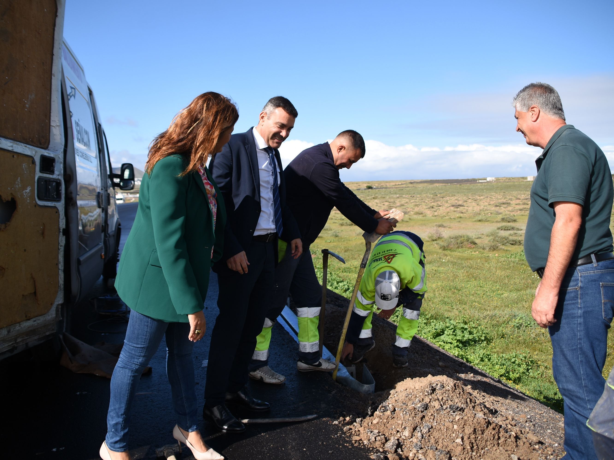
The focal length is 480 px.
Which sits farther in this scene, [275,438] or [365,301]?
[365,301]

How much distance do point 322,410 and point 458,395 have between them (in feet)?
3.31

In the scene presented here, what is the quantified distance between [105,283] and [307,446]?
6.27 meters

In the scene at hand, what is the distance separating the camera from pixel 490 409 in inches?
138

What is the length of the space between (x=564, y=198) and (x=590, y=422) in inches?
44.4

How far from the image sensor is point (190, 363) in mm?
2844

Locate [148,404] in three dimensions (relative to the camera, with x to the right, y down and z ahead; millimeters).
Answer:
(-1208, 1336, 3654)

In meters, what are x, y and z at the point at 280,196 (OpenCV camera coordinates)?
(-0.21, -0.26, 3.79)

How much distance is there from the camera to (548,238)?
2.77 m

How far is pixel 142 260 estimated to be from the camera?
8.37 feet

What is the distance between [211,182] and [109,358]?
8.01 ft

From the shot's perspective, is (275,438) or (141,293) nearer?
(141,293)

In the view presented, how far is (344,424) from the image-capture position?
134 inches

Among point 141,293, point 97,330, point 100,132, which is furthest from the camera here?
point 100,132

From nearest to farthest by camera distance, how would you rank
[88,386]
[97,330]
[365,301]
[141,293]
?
1. [141,293]
2. [88,386]
3. [365,301]
4. [97,330]

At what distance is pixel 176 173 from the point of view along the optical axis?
2.48 m

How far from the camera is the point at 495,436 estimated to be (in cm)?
315

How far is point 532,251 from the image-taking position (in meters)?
2.86

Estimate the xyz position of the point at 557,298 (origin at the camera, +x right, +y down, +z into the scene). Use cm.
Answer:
(136, 37, 264)

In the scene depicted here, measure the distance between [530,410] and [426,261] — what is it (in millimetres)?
9487

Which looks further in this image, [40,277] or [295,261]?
[295,261]

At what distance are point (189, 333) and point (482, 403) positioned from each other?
2.27m

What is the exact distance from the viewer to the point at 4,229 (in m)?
2.78
